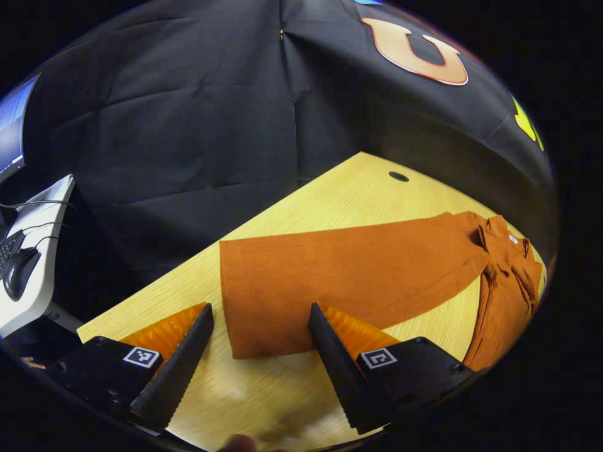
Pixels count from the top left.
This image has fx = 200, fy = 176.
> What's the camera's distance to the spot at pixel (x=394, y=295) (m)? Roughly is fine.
I'd say 0.17 meters.
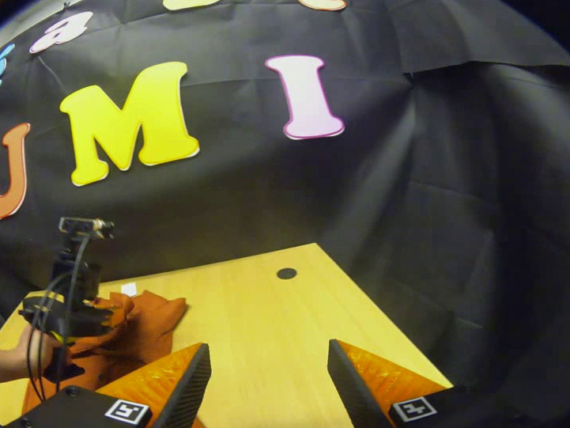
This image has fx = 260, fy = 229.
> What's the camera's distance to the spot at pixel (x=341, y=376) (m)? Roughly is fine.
I'd say 0.11 meters.
